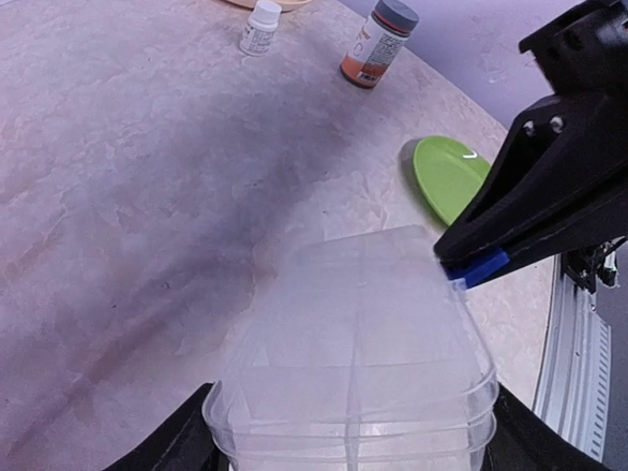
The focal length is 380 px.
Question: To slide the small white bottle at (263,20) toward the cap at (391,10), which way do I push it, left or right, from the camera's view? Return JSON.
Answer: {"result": "right"}

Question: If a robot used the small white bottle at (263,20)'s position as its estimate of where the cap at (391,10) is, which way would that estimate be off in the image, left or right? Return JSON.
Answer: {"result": "left"}

